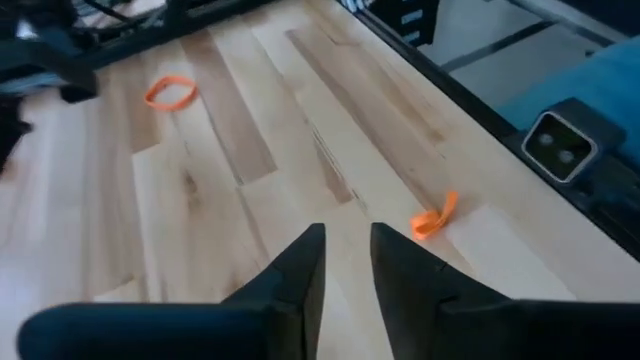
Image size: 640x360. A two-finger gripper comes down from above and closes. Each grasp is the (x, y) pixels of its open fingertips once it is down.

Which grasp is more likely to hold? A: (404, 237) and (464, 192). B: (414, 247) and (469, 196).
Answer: A

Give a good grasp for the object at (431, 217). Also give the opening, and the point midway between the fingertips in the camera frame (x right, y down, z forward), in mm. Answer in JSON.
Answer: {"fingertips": [[400, 244], [470, 187]], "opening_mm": 76, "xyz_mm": [88, 24, 248]}

